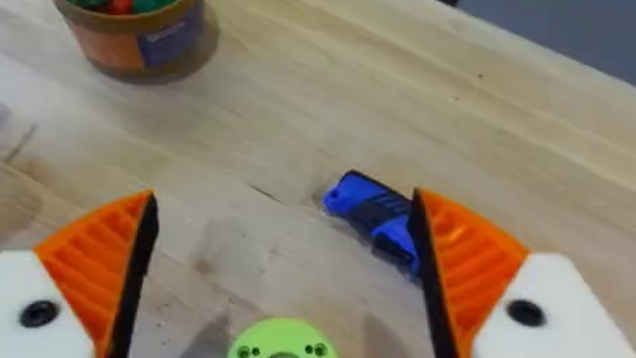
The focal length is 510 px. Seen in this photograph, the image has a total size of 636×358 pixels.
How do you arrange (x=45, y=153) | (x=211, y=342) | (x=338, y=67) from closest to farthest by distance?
(x=211, y=342) < (x=45, y=153) < (x=338, y=67)

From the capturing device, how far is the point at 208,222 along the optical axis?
434 mm

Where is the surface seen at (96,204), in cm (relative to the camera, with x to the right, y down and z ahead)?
(-19.1, 2.2, 42.3)

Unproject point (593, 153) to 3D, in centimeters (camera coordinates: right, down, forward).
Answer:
(27.6, -2.6, 53.3)

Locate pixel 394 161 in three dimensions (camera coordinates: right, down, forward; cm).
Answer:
(7.2, -1.7, 49.2)

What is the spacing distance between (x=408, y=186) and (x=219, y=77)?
0.702 feet

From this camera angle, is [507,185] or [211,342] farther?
[507,185]

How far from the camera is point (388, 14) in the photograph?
577 mm

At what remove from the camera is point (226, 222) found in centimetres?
43.7

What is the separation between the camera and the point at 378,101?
52.0 cm

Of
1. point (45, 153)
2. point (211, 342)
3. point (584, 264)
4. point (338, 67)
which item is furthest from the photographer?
point (338, 67)

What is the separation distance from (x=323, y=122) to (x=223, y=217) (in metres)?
0.138

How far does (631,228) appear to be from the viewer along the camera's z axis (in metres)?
0.501

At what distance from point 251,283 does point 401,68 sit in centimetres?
27.9

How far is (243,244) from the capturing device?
431 mm

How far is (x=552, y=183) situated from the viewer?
50.9 centimetres

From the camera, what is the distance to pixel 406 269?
1.456 ft

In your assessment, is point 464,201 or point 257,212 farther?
point 464,201

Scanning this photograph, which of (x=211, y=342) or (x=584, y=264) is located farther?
(x=584, y=264)

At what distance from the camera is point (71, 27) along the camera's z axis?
0.425 m

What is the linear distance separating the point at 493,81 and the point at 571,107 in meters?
0.085

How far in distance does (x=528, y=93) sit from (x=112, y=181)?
1.415ft

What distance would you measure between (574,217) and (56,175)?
476 millimetres
